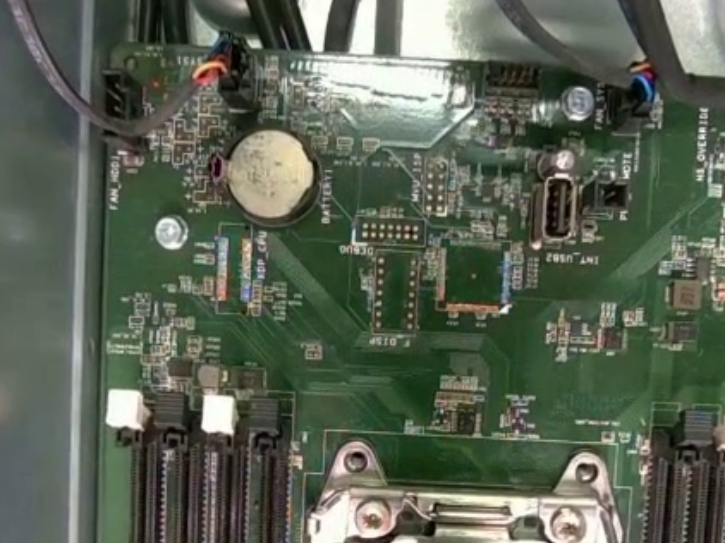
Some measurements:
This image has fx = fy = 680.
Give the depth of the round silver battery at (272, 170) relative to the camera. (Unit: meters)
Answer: About 0.154 m
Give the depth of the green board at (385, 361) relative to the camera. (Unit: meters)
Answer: About 0.164 m
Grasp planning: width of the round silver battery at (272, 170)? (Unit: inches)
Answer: About 0.8 in
